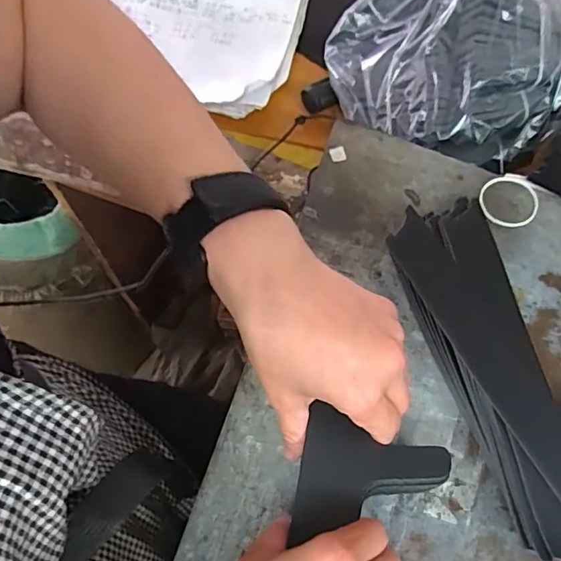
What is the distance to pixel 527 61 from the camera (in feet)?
1.38

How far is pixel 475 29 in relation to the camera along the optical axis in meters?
0.43

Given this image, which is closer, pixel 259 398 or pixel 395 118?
pixel 259 398

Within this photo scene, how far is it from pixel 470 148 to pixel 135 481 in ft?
1.24

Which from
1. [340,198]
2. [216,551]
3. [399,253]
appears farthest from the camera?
[340,198]

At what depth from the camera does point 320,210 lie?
40.3cm

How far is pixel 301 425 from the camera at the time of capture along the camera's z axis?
275 mm

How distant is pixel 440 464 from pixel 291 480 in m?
0.10

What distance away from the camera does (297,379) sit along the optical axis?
246 millimetres

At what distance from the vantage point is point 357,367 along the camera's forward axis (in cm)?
23.6

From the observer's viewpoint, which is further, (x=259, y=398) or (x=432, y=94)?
(x=432, y=94)

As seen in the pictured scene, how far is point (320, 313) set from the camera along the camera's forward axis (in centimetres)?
24.5

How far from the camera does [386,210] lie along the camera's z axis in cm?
39.9

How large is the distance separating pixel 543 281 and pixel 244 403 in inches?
9.30

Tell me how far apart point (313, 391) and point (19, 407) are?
0.13 m

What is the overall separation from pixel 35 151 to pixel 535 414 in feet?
1.64

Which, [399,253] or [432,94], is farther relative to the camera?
[432,94]

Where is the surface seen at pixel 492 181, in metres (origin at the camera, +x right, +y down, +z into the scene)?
(0.170, -0.074, 0.406)

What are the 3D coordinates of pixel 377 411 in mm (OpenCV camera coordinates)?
(50, 67, 243)

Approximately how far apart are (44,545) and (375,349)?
161 millimetres

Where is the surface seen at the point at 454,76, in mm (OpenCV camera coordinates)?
(142, -158, 433)

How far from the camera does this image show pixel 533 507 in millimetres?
257

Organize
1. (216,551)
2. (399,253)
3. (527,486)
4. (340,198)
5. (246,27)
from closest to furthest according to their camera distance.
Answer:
1. (527,486)
2. (216,551)
3. (399,253)
4. (340,198)
5. (246,27)
